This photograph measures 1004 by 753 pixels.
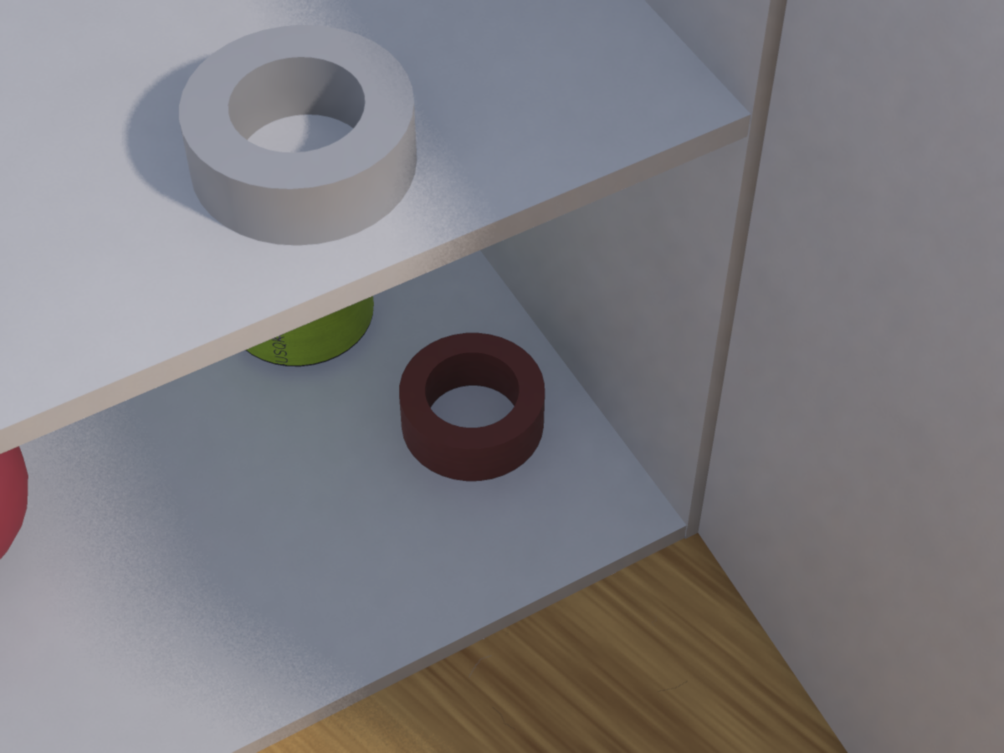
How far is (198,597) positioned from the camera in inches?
22.40

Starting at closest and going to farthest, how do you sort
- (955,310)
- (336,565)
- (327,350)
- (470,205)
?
(955,310), (470,205), (336,565), (327,350)

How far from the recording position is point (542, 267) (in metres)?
0.609

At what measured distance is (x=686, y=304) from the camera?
51.6 centimetres

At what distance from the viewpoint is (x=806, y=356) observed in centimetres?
46.7

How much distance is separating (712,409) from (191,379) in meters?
0.195

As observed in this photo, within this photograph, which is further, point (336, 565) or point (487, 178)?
point (336, 565)

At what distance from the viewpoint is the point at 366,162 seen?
400mm

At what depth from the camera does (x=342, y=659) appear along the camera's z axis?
555mm

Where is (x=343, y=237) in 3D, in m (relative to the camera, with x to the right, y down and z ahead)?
(-0.037, -0.033, 0.411)

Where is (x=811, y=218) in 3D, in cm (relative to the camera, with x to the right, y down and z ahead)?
(7.7, -3.9, 43.6)

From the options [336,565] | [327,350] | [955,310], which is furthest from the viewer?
[327,350]

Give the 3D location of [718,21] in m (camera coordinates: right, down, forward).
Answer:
(0.053, -0.087, 0.433)

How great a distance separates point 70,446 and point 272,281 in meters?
0.228

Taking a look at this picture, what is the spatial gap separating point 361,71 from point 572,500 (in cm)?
21.6

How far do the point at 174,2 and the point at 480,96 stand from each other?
0.088 meters

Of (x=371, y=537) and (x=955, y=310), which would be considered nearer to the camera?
(x=955, y=310)

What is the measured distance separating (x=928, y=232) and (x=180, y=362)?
0.553ft

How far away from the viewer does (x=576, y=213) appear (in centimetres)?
56.2

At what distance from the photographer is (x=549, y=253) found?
59.8 centimetres

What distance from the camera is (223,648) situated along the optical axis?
55.8 centimetres

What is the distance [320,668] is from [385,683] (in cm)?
2.1

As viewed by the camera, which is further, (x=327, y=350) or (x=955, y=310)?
(x=327, y=350)
